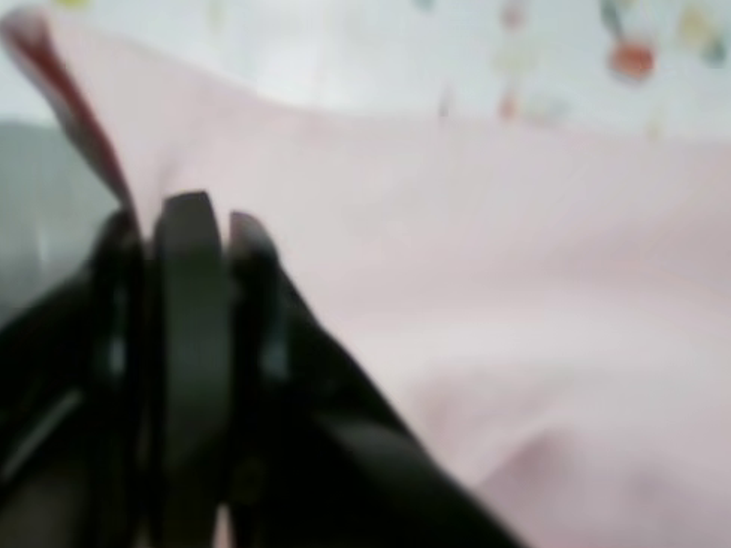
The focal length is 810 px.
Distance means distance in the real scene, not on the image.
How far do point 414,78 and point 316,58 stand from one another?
0.025m

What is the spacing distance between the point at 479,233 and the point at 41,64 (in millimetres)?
106

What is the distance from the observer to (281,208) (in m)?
0.180

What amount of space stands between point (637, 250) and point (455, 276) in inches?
1.87

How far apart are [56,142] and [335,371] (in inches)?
4.42

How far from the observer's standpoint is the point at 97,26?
0.185 m

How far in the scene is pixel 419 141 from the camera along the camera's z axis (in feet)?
0.655

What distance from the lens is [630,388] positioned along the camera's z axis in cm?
19.4

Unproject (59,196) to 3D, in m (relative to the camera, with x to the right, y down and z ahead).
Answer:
(-0.065, -0.017, 0.166)

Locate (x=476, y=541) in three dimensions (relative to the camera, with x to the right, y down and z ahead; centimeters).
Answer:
(0.8, 2.1, 6.7)

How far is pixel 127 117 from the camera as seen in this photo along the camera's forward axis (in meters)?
0.176

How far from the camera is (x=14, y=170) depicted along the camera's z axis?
0.538ft

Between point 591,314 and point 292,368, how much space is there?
4.99 inches

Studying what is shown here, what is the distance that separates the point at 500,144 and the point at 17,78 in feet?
0.372

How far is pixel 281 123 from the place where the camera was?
190 millimetres

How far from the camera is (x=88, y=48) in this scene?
0.179 m

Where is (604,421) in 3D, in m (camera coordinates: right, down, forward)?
(0.049, 0.032, 0.186)

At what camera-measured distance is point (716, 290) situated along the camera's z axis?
216 mm
